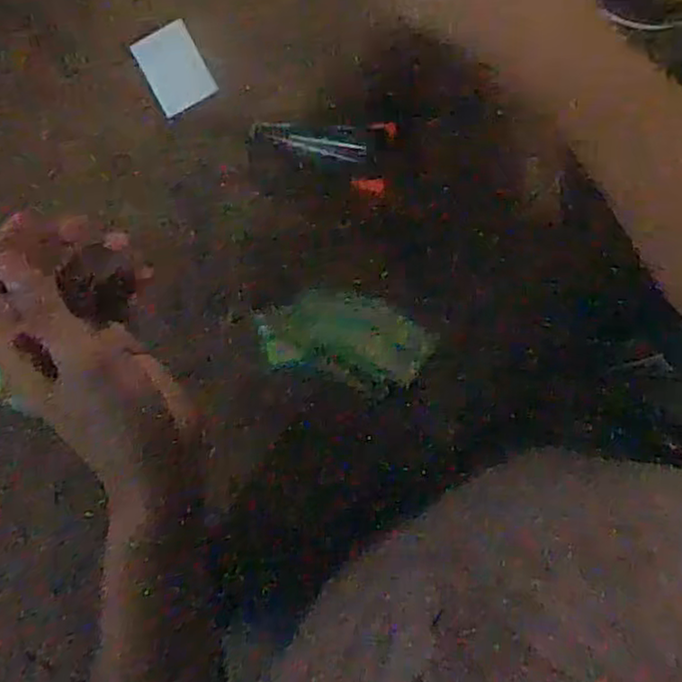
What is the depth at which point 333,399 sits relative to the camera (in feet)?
1.429

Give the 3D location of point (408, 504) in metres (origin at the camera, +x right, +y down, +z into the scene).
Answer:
(0.043, 0.104, 0.437)

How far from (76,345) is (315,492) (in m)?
0.170

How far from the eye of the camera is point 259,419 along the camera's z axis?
0.426 metres

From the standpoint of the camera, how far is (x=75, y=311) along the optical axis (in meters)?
0.351

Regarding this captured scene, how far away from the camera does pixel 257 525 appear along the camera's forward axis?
0.412 m

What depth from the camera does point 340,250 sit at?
43.3 cm

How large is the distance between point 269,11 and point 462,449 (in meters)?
0.304

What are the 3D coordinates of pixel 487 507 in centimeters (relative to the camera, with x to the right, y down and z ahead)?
(9.1, 10.4, 43.1)

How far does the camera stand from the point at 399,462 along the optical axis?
43.8 cm

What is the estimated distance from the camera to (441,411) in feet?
1.427

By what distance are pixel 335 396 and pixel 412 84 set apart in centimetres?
19.5

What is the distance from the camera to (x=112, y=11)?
1.393 feet

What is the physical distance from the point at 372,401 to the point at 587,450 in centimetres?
13.3

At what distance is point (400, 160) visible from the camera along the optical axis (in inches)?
16.66

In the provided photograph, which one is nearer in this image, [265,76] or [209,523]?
[209,523]

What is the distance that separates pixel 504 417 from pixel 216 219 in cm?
21.8

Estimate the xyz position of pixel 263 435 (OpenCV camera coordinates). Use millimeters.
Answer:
(-48, 59, 425)

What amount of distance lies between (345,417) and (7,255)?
8.50 inches
